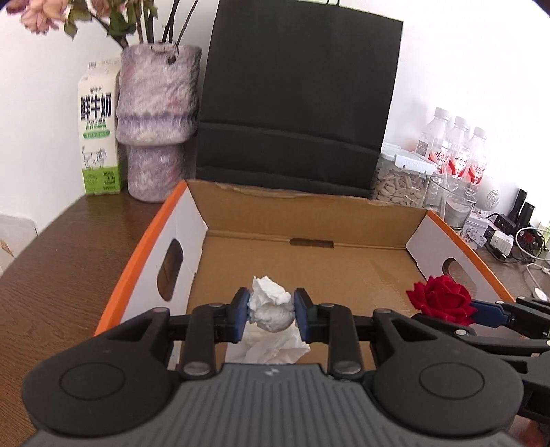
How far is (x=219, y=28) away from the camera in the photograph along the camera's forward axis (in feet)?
0.82

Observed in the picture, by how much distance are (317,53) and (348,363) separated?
0.34m

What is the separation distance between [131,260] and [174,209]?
3.47 inches

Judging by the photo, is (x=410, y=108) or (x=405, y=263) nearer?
(x=405, y=263)

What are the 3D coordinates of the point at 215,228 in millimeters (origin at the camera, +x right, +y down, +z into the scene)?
(-70, -2, 307)

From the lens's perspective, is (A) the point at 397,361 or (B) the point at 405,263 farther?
(B) the point at 405,263

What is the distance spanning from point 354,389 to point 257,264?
0.754 ft

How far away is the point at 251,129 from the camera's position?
0.32 m

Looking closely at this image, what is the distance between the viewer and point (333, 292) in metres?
0.26

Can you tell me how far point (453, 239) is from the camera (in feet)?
0.85

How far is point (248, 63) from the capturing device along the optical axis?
0.28 m

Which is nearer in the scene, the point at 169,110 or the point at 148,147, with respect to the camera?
the point at 169,110

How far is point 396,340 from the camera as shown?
70 mm

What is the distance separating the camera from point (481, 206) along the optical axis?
0.44 m

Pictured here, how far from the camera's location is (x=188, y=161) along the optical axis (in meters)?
0.39

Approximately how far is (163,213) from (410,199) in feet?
1.17

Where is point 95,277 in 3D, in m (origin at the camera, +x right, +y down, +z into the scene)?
(-0.184, 0.049, 0.217)
